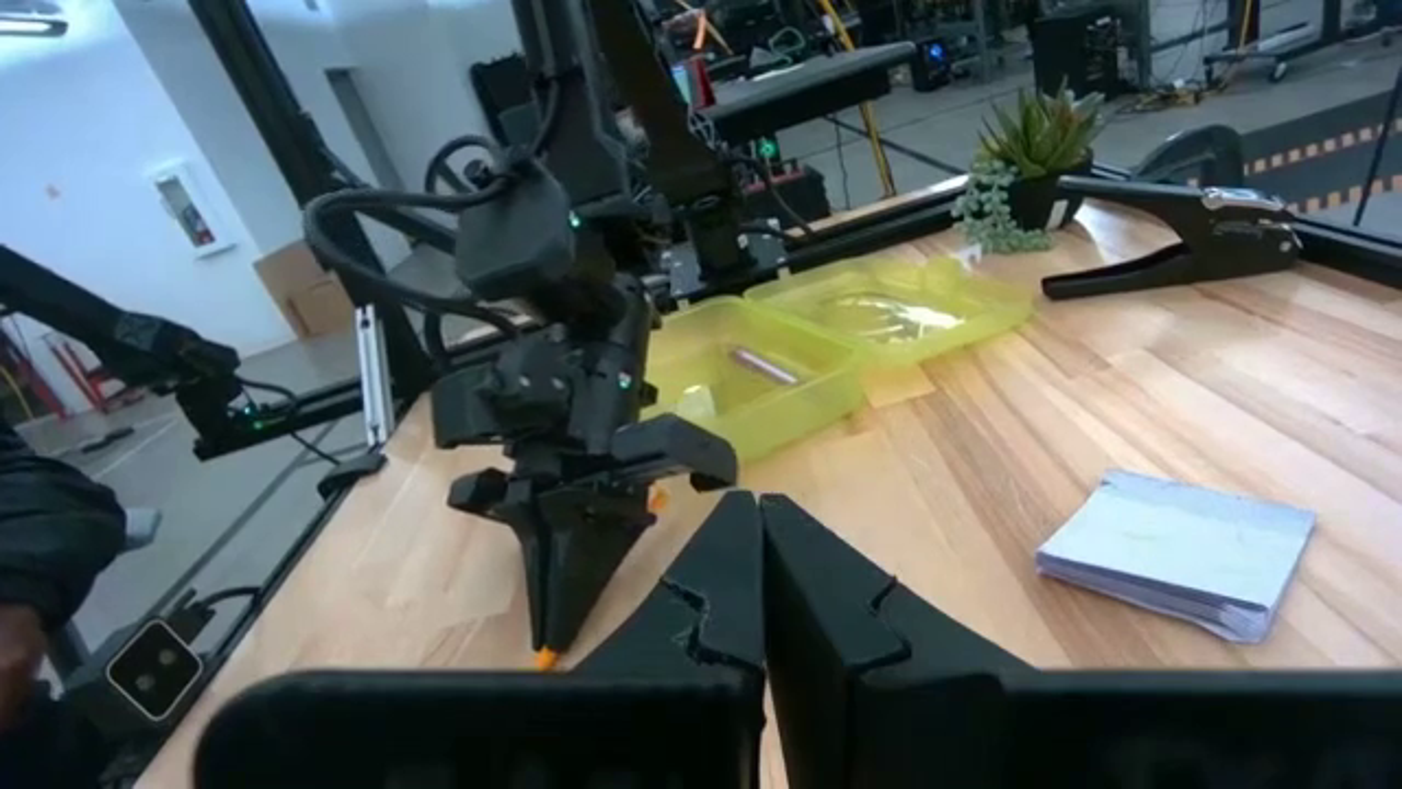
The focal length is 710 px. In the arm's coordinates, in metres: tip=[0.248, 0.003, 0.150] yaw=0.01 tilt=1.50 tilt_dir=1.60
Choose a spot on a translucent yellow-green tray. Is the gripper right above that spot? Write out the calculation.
Translucent yellow-green tray: pixel (853, 340)
Where the gripper would land: below the picture
Gap right in the picture ≈ 0.061 m
Gap up in the picture ≈ 0.352 m
Picture right, in the arm's axes = (cos(yaw), sin(yaw)) = (cos(0.01), sin(0.01)) = (1.000, 0.010)
Picture up, in the arm's axes = (-sin(yaw), cos(yaw)) = (-0.010, 1.000)
Move = gap right × picture right + gap up × picture up = 0.061 × (1.000, 0.010) + 0.352 × (-0.010, 1.000) = (0.057, 0.353) m
Goal = tip + move = (0.248, 0.003) + (0.057, 0.353) = (0.305, 0.356) m
Distance to move = √(0.057² + 0.353²) = 0.358 m
Lined up (within 0.02 m)? 0.358 ≥ 0.02, so no
